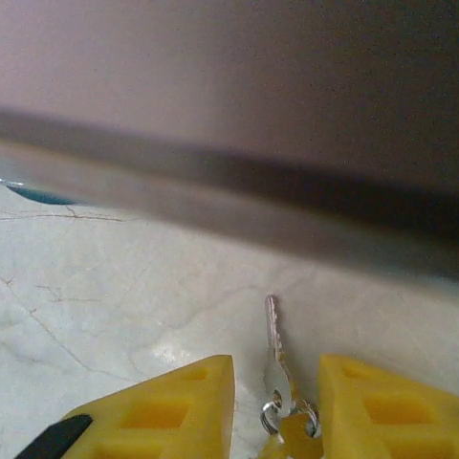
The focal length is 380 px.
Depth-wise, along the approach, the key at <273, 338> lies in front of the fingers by 1 cm.
